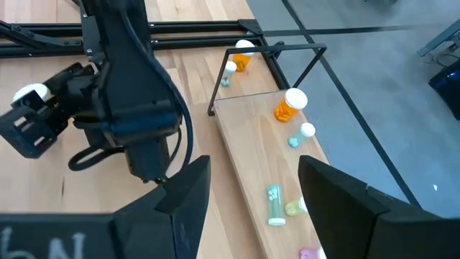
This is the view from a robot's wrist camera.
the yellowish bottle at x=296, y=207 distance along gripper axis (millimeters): 233
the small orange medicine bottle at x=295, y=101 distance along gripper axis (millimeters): 335
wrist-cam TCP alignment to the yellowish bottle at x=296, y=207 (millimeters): 105 right, 220 down
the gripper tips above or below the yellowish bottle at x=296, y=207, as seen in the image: above
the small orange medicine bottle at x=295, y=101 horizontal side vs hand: right
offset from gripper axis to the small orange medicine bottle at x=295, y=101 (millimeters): 112 right, 57 down
